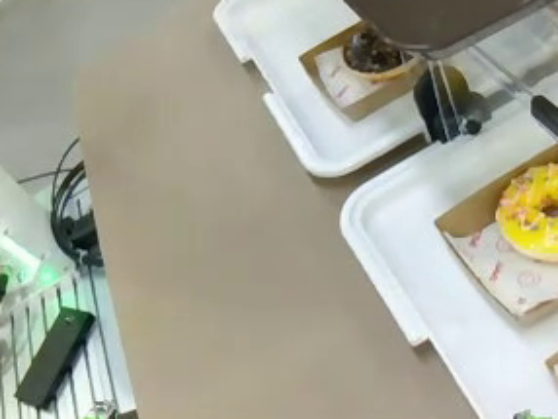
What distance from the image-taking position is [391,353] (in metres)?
0.579

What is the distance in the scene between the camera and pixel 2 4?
13.610 ft

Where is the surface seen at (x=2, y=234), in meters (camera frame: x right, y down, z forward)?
(-0.411, 0.035, 1.001)

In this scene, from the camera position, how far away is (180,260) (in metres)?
0.751

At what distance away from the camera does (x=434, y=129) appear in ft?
2.181

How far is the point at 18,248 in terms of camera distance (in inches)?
40.18

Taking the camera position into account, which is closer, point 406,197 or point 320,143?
point 406,197

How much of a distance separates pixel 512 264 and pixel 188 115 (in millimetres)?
494

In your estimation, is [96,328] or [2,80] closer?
[96,328]

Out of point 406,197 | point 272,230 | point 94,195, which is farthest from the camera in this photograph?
point 94,195

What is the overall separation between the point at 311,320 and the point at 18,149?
8.204ft

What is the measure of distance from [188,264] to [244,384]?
17.3 cm

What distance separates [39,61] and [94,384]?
2.784 meters

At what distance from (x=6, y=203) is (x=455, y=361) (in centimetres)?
72.3

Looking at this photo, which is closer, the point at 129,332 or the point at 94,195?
the point at 129,332

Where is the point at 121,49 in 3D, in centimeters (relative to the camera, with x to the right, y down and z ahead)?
(-25.6, -26.2, 111.9)

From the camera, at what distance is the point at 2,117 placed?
3.101m

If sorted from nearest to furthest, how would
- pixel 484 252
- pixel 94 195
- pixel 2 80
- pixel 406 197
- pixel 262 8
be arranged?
pixel 484 252 < pixel 406 197 < pixel 94 195 < pixel 262 8 < pixel 2 80

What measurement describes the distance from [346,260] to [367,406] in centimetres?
15.3

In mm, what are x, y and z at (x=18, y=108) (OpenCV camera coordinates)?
(-1193, -472, 3086)

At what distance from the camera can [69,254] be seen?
103.5 centimetres

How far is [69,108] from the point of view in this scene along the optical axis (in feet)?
9.406

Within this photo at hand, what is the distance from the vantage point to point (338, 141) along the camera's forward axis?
752 millimetres
